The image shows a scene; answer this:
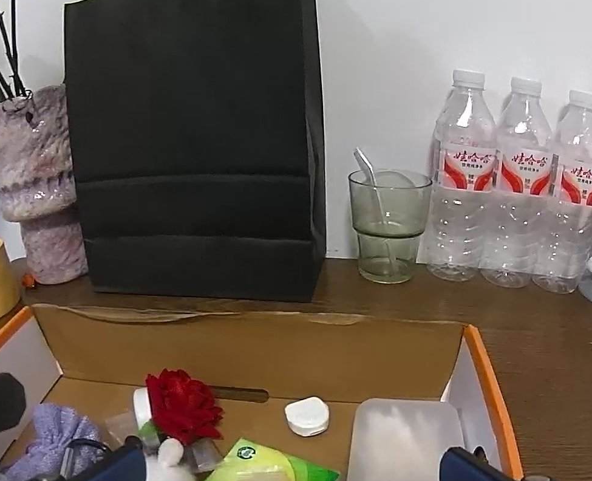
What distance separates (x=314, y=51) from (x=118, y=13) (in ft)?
0.642

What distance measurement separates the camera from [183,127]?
0.410 meters

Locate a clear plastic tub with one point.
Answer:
(400, 464)

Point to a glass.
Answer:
(388, 228)

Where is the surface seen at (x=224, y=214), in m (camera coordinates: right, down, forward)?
(-0.068, -0.026, 0.431)

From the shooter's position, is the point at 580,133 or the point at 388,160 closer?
the point at 580,133

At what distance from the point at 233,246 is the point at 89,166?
179mm

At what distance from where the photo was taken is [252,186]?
41.4 cm

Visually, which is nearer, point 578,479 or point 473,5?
point 578,479

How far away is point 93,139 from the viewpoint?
0.428 meters

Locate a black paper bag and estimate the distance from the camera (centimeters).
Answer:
[197,149], 41.4 centimeters

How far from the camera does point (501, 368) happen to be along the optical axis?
0.337m

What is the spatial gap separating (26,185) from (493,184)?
1.661 feet

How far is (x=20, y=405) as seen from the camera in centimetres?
12.7

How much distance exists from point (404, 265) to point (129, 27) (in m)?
0.374

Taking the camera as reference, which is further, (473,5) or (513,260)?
(513,260)

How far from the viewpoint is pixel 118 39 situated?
0.391 metres

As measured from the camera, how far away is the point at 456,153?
426 mm

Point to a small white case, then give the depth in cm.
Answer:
(307, 417), 27.5 cm

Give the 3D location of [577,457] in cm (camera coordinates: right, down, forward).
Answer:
(19.8, 13.8, 24.0)

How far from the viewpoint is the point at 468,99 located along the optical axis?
0.420 m
